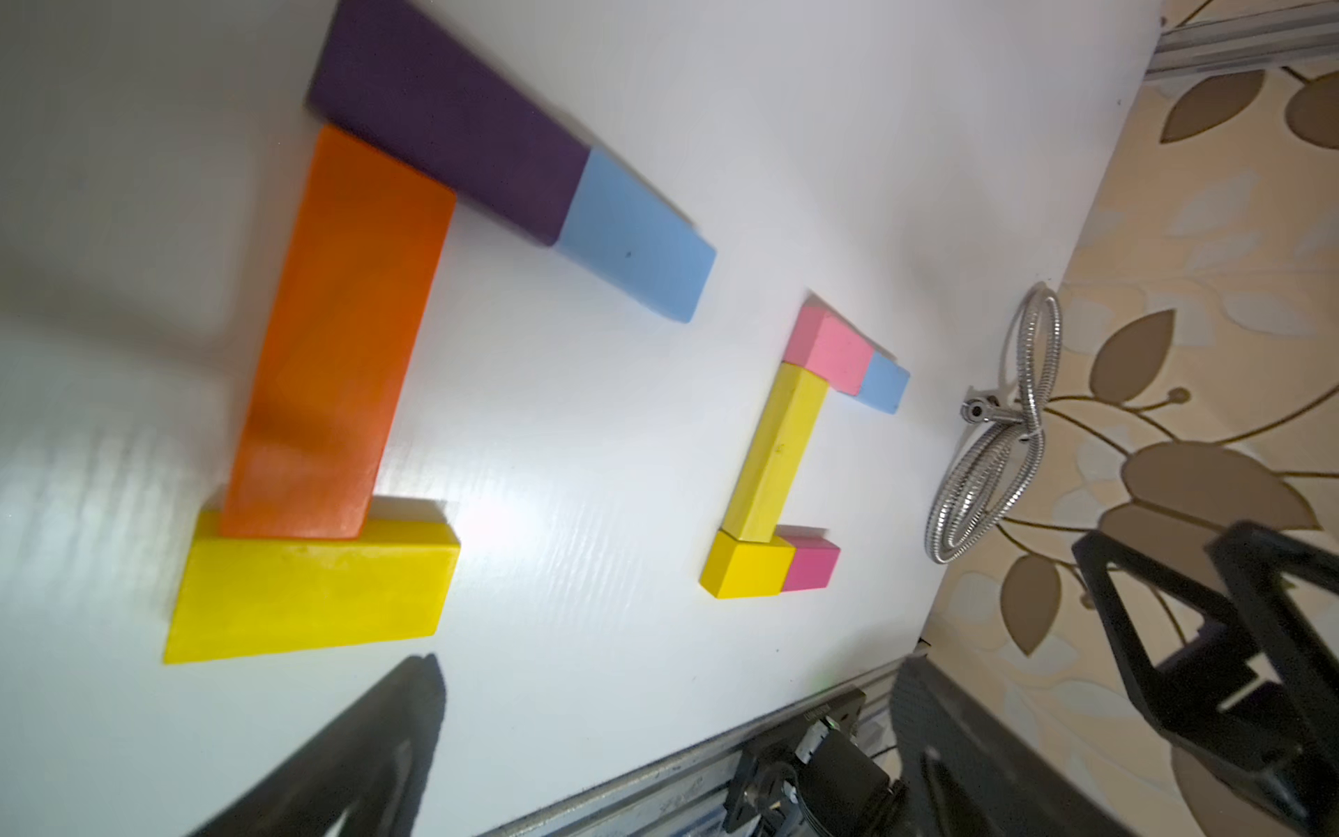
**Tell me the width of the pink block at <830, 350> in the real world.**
Looks like 3cm.

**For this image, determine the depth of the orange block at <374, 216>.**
Looks like 11cm.

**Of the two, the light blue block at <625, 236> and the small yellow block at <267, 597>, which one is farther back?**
The light blue block is deeper.

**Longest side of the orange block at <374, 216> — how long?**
Approximately 9cm.

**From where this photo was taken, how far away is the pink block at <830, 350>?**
It's roughly 24cm from the lens.

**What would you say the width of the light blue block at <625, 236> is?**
Just about 3cm.

